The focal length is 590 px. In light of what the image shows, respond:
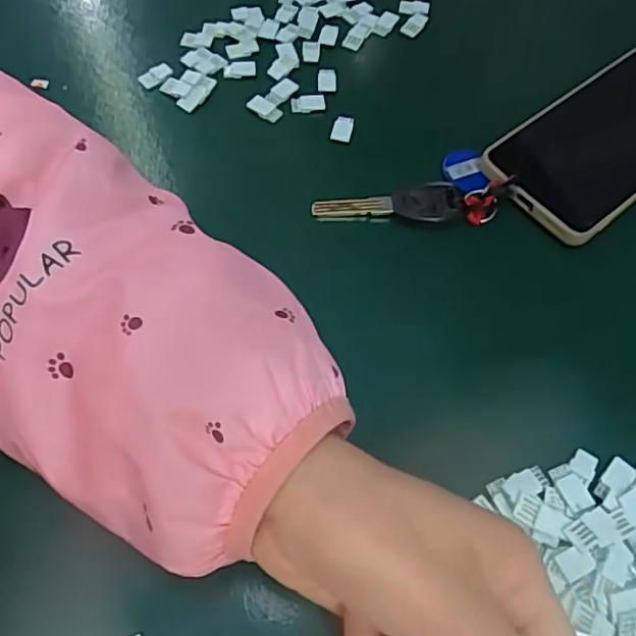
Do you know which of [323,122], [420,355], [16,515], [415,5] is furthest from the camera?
[420,355]

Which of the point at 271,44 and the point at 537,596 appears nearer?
the point at 537,596

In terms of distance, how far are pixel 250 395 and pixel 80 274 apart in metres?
0.08

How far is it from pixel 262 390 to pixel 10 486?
0.18 m

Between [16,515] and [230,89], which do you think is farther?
[230,89]

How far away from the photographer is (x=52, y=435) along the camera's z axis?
8.25 inches

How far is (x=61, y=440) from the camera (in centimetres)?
20.9

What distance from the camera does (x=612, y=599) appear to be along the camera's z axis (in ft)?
0.78

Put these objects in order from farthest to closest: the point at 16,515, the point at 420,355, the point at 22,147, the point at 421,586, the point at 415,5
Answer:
the point at 420,355
the point at 415,5
the point at 16,515
the point at 22,147
the point at 421,586

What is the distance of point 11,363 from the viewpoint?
20.8 cm

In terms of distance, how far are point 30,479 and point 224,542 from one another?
0.485ft

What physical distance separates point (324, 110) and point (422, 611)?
0.984 ft

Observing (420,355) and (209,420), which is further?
(420,355)

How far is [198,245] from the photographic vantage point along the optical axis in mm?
214

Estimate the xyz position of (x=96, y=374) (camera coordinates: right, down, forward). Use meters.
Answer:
(-0.073, 0.019, 0.194)

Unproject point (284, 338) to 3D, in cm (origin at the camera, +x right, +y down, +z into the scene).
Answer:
(-1.1, 0.7, 19.7)

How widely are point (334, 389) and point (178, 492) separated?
63 mm

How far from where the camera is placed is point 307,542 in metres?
0.18

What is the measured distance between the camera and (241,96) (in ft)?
1.24

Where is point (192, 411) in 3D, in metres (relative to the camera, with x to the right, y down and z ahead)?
(-0.038, 0.028, 0.177)

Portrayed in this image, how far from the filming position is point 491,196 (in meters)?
0.33

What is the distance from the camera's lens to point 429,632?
0.563 feet
